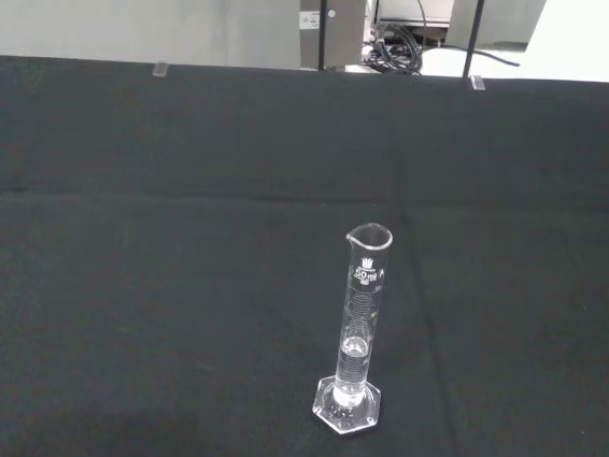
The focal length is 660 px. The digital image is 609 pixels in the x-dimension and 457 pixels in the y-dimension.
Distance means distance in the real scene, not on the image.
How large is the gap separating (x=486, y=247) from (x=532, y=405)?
21.1cm

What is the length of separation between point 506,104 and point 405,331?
507 millimetres

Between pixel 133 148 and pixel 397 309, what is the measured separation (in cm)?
41.3

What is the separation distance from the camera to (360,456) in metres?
0.54

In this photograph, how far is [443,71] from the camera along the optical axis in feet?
7.78

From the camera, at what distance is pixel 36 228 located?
73.4 cm

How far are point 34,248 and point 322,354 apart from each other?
0.33 m

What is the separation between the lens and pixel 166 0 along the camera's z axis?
191.0 centimetres

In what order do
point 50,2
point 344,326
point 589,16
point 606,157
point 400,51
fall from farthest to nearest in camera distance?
1. point 400,51
2. point 50,2
3. point 589,16
4. point 606,157
5. point 344,326

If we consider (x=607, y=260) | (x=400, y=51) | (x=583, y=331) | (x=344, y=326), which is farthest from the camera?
(x=400, y=51)

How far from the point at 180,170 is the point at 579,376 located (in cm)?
51.1

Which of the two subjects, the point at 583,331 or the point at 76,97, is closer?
the point at 583,331

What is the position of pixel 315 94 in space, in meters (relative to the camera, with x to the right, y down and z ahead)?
(0.017, -0.205, 0.997)

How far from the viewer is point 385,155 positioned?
0.88m

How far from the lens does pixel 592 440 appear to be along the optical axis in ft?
1.85

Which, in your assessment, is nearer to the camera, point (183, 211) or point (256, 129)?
point (183, 211)

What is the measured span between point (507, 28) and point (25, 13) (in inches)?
63.61

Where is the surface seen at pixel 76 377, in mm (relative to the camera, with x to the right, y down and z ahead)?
(-200, 132, 588)

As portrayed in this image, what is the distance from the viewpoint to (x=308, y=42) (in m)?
2.16

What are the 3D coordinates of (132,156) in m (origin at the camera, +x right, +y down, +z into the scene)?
(-0.218, -0.092, 0.847)

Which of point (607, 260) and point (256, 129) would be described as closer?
point (607, 260)

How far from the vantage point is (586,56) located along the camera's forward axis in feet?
4.83

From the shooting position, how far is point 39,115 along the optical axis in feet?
2.97
